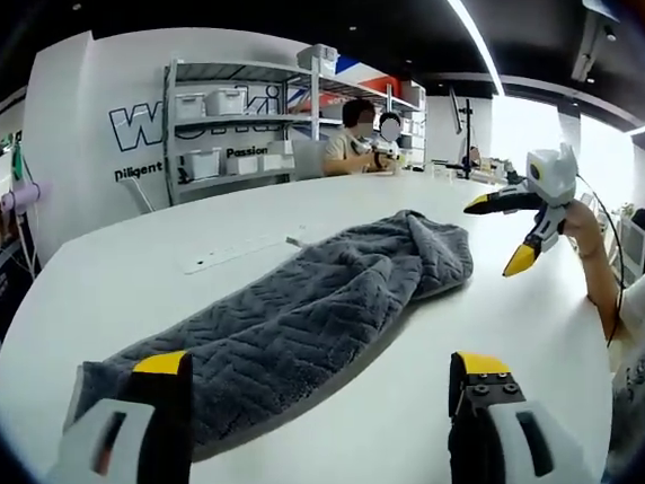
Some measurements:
Operator: Less than 38 cm from the camera: is that where pixel (427, 384) is?
Robot: yes
Operator: I'm trying to figure out how much farther back pixel (500, 170) is than pixel (279, 419). Any idea (cm)? No need to be exact. Leave out the unit.
Robot: 241
Operator: How far off is pixel (364, 397) from whoever took this picture (cm)? No need to be exact. Leave out the unit.
Robot: 15
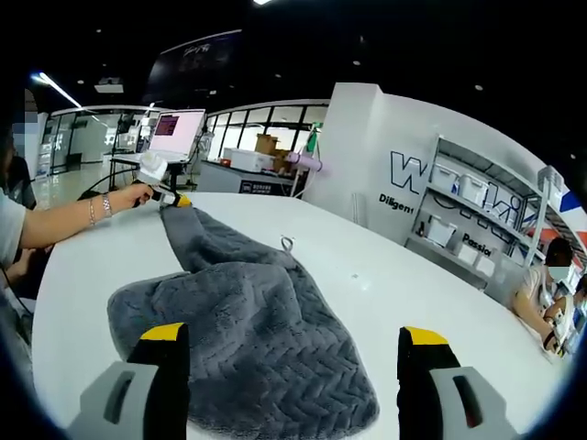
Operator: Less than 440 cm from the camera: is that where pixel (437, 123) is?
Robot: yes
Operator: I'm trying to figure out how much farther back pixel (230, 117) is than pixel (418, 129). Any idea (cm)? No need to be exact. Leave out the unit.
Robot: 346
Operator: How far off is pixel (380, 99) from whoever took this picture (cm)? No need to be exact. Leave out the unit.
Robot: 232
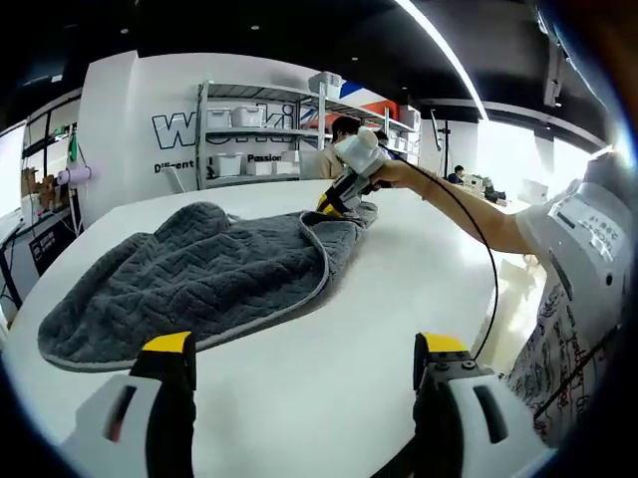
Operator: Less than 30 cm from the camera: is that where pixel (283, 293) is?
Robot: yes
Operator: I'm trying to figure out how much farther back pixel (273, 103) is than pixel (414, 208). Any idea (cm)? No need to be exact. Leave out the unit.
Robot: 212
Operator: How far off is pixel (338, 105) from whoever took this picture (cm)? No need to be exact. Leave out the unit.
Robot: 276
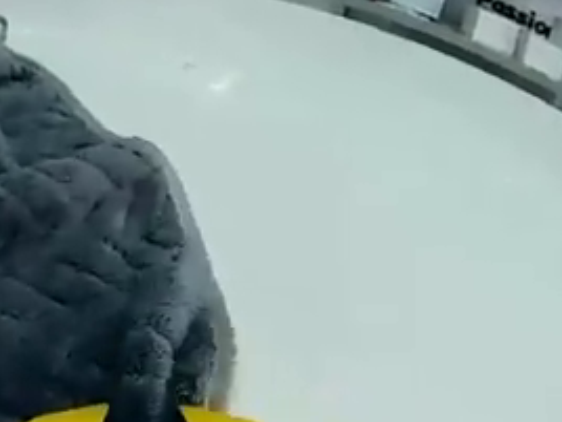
Operator: Less than 29 cm from the camera: is that where pixel (439, 70) is?
Robot: no
Operator: How far off is pixel (254, 257) from whoever took this picture (cm)? No need to be exact. Leave out the unit.
Robot: 20
